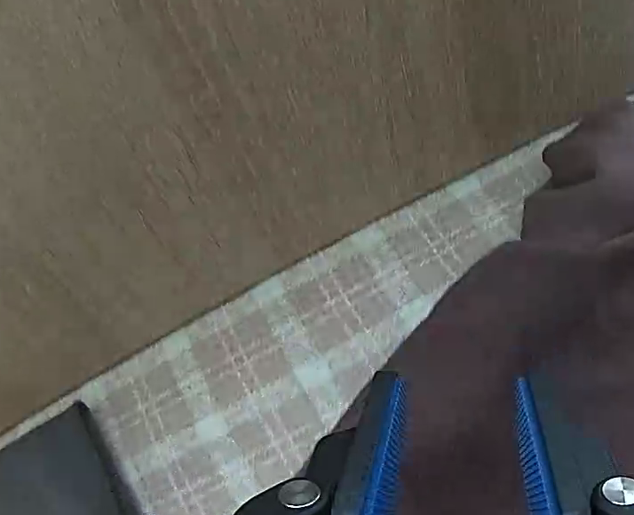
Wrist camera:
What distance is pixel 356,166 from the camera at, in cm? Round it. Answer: Its depth is about 23 centimetres.
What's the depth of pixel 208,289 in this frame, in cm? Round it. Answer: Looks like 23 centimetres.
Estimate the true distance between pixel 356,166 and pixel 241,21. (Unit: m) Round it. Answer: Around 0.08 metres, point to point.
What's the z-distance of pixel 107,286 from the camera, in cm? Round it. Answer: Close to 22 centimetres.
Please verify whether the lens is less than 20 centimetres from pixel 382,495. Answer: yes
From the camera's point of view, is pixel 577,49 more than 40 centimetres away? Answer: no
